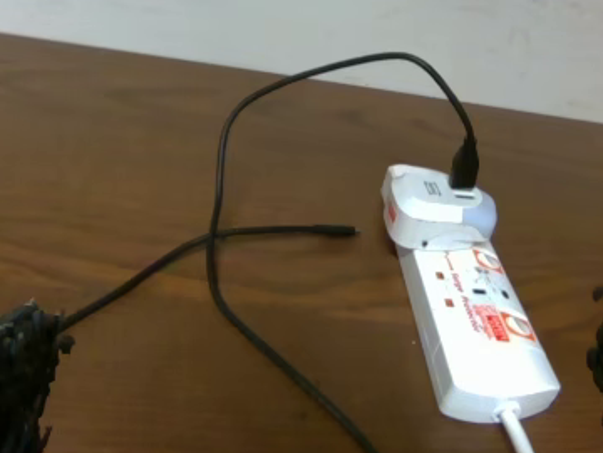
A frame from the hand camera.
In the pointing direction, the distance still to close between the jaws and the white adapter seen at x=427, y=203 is 23.0 centimetres.
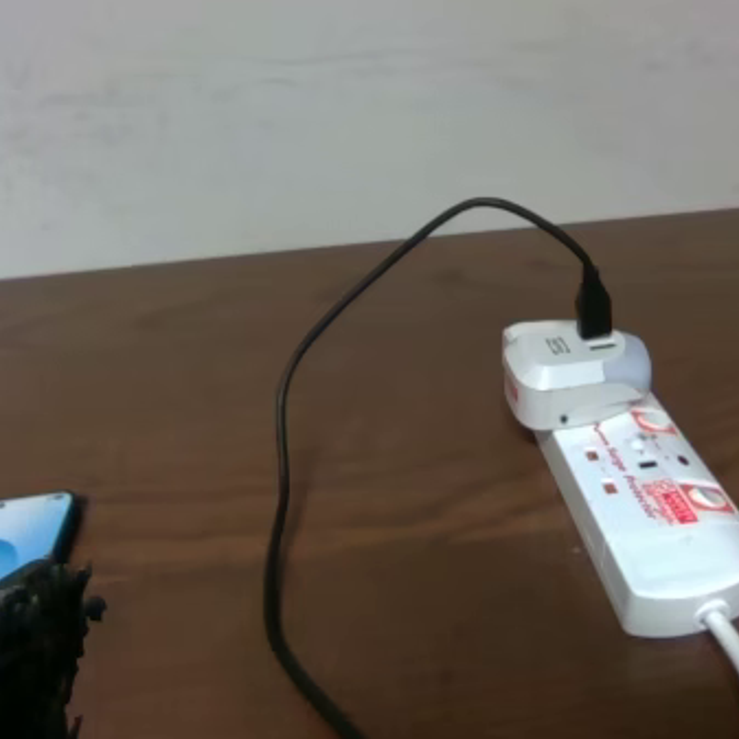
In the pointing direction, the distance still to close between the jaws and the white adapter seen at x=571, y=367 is 23.2 centimetres.
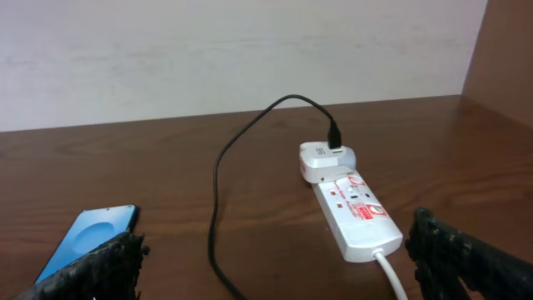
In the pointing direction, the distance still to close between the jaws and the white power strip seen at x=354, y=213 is 17.1 centimetres.
